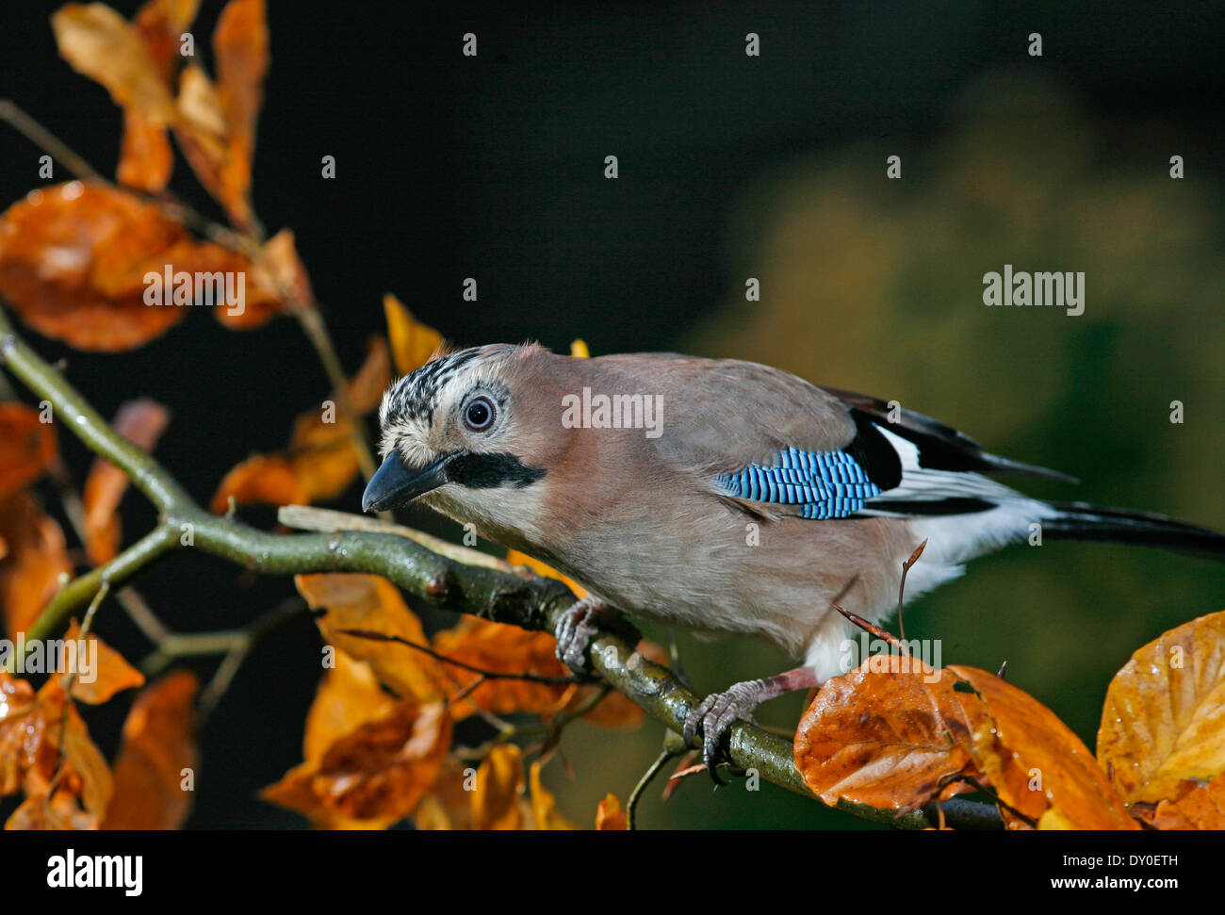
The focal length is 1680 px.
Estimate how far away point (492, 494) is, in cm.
78.3
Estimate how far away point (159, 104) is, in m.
0.71
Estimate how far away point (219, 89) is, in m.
0.72
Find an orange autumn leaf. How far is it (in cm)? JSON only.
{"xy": [889, 736], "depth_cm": 52.3}
